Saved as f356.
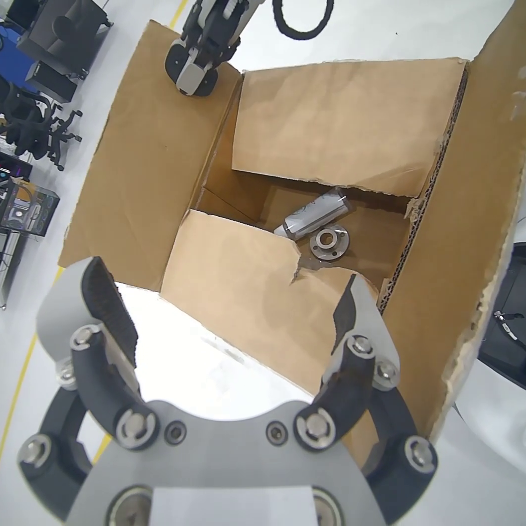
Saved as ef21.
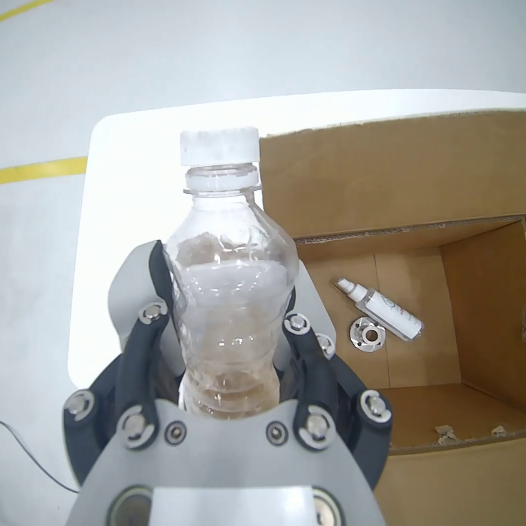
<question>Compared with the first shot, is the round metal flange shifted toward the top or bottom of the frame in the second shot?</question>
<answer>Bottom.</answer>
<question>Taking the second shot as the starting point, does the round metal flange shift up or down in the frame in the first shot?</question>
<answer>Up.</answer>
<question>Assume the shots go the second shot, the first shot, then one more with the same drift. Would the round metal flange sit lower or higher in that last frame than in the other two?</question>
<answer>Higher.</answer>
